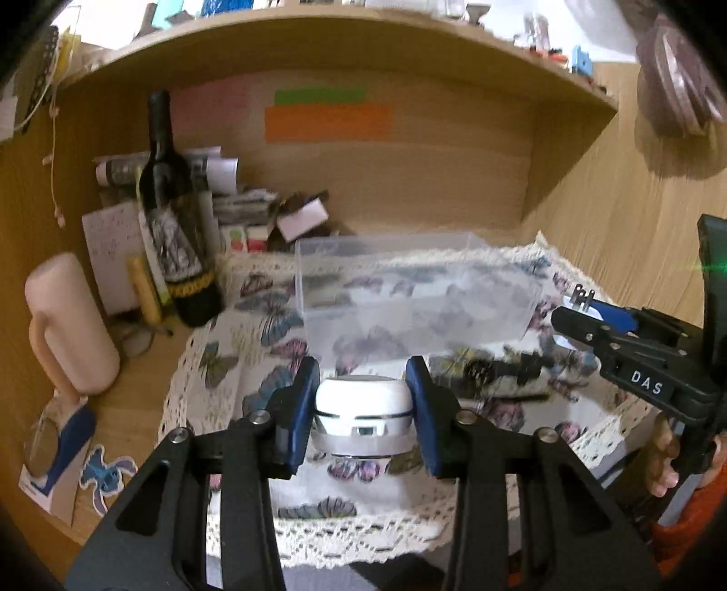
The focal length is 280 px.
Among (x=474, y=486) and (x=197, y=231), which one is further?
(x=197, y=231)

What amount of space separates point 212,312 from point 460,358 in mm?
302

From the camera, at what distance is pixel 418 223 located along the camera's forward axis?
0.514 metres

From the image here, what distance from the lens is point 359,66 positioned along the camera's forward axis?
33.6 centimetres

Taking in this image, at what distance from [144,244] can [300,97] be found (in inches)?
12.54

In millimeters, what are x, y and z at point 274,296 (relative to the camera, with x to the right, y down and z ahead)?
(-118, 3, 355)

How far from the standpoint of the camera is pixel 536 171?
0.463 meters

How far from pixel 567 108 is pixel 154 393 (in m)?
0.756

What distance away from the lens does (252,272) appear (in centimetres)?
37.4

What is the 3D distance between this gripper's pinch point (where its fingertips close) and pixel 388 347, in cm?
13.5

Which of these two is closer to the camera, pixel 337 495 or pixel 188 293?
pixel 337 495

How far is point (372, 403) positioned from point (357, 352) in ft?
0.542

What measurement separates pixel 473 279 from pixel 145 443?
1.536 feet

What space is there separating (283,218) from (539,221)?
0.495 m

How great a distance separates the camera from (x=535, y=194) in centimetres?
48.4

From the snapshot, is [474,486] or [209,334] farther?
[209,334]

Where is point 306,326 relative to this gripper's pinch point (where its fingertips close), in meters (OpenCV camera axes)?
(-0.048, -0.008, 0.097)

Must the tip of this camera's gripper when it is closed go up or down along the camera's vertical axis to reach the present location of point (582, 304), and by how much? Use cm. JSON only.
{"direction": "up", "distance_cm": 2.6}

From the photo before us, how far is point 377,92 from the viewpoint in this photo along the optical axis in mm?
373

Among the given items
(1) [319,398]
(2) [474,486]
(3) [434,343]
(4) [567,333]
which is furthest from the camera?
(3) [434,343]

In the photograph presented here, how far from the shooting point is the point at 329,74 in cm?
34.3

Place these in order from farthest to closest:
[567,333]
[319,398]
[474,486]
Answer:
[567,333] > [319,398] > [474,486]

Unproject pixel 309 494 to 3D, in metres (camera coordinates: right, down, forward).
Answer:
(-0.038, 0.139, 0.155)

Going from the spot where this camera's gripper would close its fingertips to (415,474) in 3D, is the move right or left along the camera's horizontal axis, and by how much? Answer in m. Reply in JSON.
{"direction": "right", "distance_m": 0.038}

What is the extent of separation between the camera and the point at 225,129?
355 mm

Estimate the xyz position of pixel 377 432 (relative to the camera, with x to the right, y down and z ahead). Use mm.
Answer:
(5, 48, 88)

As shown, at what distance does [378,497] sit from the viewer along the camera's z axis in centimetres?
15.6
